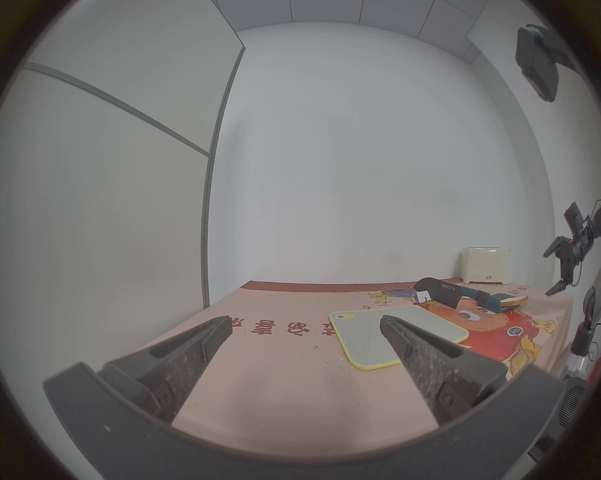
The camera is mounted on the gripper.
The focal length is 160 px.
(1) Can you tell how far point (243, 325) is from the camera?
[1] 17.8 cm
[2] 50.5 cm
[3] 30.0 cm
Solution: 3
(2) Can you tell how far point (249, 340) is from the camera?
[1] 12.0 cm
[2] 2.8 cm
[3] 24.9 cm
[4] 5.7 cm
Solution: 3
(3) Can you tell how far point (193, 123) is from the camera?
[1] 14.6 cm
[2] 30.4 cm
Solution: 2
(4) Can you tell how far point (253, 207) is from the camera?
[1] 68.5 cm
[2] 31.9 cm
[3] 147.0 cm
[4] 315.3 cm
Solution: 1
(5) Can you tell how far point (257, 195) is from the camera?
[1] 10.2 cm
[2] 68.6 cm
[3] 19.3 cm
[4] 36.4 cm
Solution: 2
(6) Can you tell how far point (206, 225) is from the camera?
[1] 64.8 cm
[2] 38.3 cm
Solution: 2
